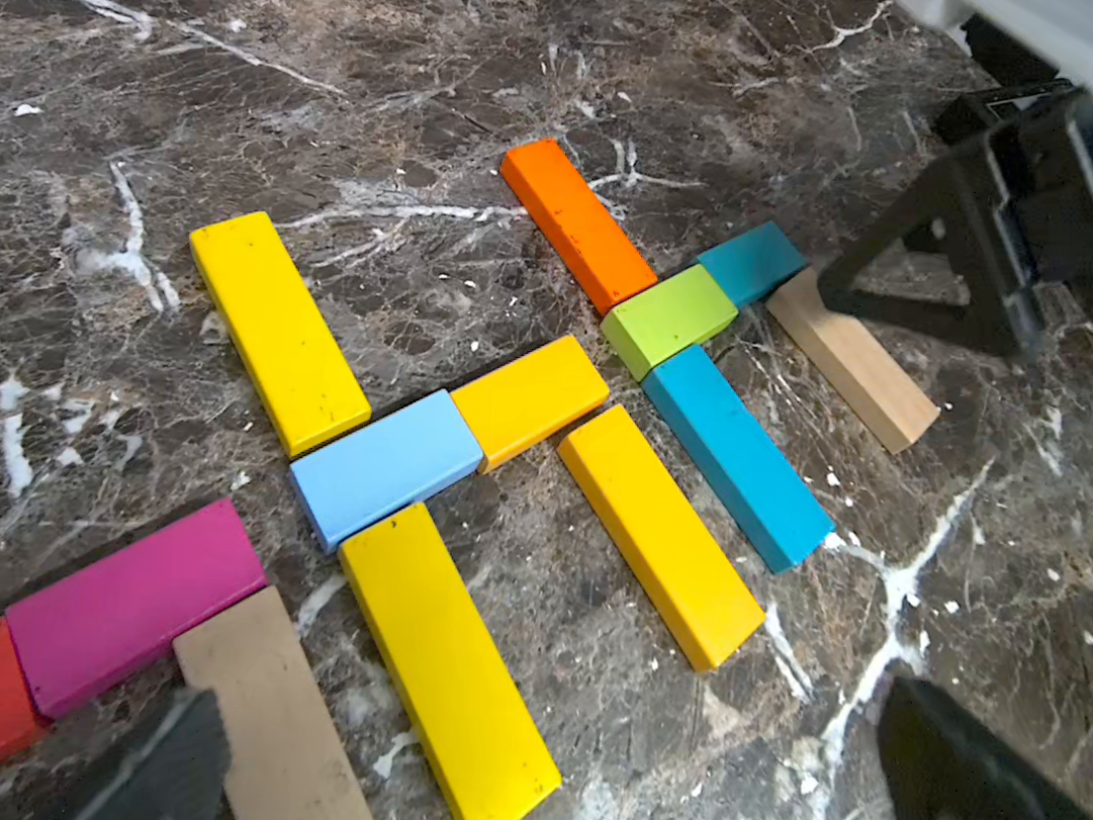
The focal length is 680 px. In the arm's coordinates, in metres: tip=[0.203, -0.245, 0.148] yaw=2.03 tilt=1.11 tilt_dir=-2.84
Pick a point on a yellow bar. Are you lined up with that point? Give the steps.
Yellow bar: pixel (444, 670)
Going straight down, the gripper lands at: (405, 780)
Error right in the image ~ 0.006 m
Error up in the image ~ 0.026 m
Image right, in the arm's axes = (cos(yaw), sin(yaw)) = (cos(2.03), sin(2.03)) = (-0.443, 0.896)
Image up, in the arm's axes = (-sin(yaw), cos(yaw)) = (-0.896, -0.443)
Move = error right * image right + error up * image up = 0.006 * (-0.443, 0.896) + 0.026 * (-0.896, -0.443) = (-0.026, -0.006) m
Target = tip + move = (0.203, -0.245) + (-0.026, -0.006) = (0.177, -0.251) m
Distance to move = sqrt((-0.026)**2 + (-0.006)**2) = 0.027 m
Lined up (within 0.02 m)? 0.027 >= 0.02, so no
